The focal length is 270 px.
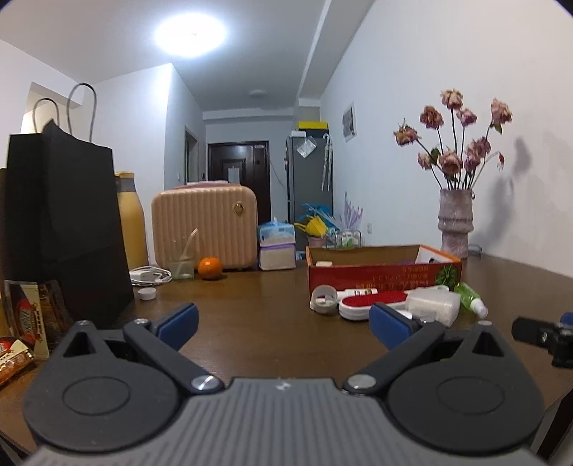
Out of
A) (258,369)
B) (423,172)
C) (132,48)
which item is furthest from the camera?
(132,48)

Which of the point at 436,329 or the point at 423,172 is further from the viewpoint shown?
the point at 423,172

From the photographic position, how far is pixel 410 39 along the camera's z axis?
111.9cm

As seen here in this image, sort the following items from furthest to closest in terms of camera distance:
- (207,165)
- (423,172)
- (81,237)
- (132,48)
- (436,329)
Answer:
(207,165) > (132,48) > (423,172) > (81,237) > (436,329)

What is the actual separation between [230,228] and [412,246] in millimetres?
506

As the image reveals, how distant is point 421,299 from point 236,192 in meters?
0.53

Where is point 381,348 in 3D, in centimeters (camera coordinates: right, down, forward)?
(12.5, 14.3, 31.5)

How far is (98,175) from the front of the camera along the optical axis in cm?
39.9

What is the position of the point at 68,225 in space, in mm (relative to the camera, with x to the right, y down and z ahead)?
(-304, -19, 282)

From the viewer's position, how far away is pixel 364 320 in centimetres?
40.2

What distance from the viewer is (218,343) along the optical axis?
34.2 centimetres

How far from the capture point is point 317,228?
2.92 meters

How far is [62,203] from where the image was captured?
10.58 inches

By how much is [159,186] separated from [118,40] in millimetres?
1761

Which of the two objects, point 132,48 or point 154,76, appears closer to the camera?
point 132,48

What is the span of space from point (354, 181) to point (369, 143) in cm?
49.8

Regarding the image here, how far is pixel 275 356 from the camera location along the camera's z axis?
0.31 meters

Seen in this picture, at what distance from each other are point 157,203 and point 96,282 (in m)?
0.38

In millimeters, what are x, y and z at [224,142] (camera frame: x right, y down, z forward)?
(-1145, -1791, 4672)

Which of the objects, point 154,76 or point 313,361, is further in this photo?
point 154,76

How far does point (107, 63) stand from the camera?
2.12m

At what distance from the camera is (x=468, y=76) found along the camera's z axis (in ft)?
2.54

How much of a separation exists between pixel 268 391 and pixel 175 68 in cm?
367.0
